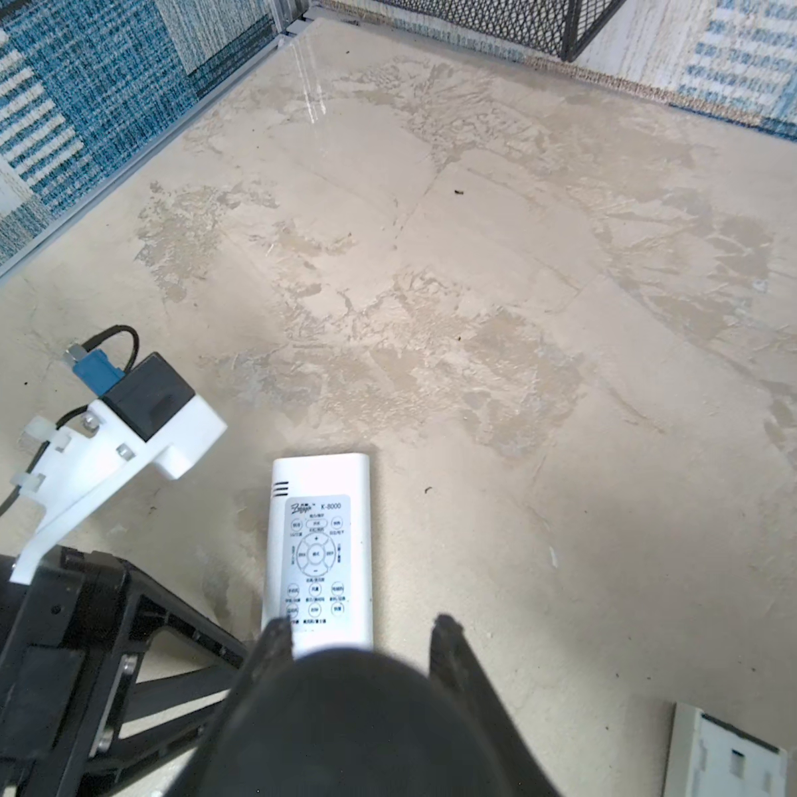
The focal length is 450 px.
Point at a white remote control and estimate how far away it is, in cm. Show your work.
Position in the image: (320, 496)
Edge pixels: (267, 555), (370, 553)
Size in pixels = sqrt((370 - 267)**2 + (555 - 553)**2) = 103 px
Actual size ~ 5.3 cm
Depth = focal length * actual size / size in pixels = 450 * 5.3 / 103 = 23.2 cm
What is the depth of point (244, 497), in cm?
26.5
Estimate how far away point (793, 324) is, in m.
0.255
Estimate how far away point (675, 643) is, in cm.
20.0
